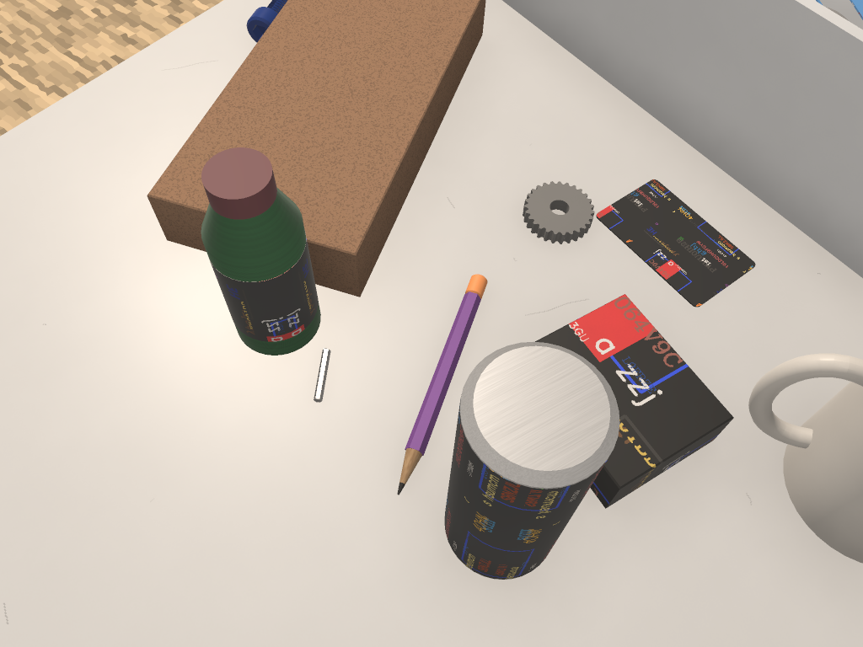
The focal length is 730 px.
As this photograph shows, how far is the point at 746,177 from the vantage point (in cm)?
46.8

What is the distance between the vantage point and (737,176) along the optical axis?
18.62 inches

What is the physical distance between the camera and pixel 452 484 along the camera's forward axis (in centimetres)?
28.7

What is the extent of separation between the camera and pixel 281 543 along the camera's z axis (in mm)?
345

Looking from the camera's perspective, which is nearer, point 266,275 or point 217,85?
point 266,275

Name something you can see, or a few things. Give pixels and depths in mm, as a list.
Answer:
- can (525, 455): 229 mm
- bottle (259, 253): 326 mm

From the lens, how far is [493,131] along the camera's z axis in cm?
49.4

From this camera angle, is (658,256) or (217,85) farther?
(217,85)

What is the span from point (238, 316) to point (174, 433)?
6.9 cm

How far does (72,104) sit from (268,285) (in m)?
0.263

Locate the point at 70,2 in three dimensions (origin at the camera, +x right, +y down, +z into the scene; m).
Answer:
(-0.751, -0.667, 1.514)

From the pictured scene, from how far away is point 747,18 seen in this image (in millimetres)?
409

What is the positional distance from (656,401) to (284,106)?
27.6 cm

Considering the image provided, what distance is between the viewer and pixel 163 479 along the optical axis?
36.0 centimetres

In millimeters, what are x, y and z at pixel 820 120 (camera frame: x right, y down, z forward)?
(217, -113, 405)

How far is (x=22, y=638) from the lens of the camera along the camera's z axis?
32.0cm

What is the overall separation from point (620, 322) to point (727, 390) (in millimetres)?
73

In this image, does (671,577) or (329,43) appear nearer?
(671,577)
